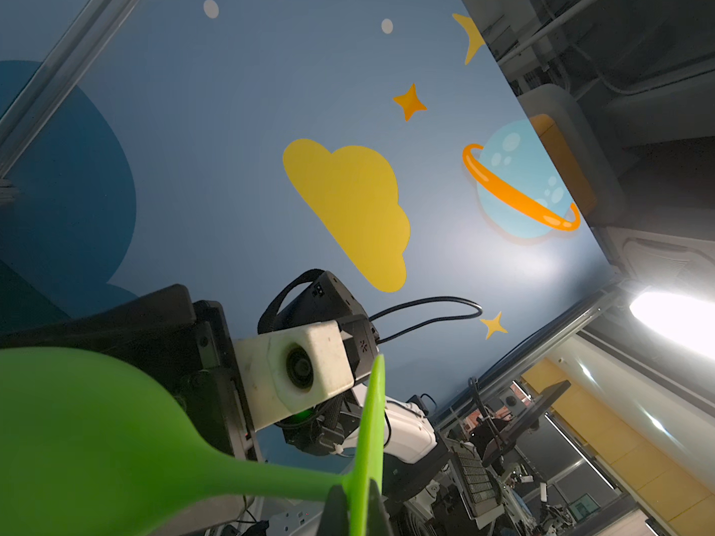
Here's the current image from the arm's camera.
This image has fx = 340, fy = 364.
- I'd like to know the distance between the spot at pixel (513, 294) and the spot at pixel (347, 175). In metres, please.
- Somewhere around 0.455 metres.
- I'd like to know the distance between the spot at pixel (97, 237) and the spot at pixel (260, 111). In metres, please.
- Somewhere around 0.406 metres.
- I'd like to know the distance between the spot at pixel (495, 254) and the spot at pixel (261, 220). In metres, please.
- Somewhere around 0.512 metres.
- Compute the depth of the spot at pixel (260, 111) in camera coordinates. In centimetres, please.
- Estimated at 66.1 centimetres.
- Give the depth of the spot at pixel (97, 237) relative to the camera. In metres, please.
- It's 0.682 metres away.
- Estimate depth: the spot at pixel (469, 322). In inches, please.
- It's about 31.4 inches away.
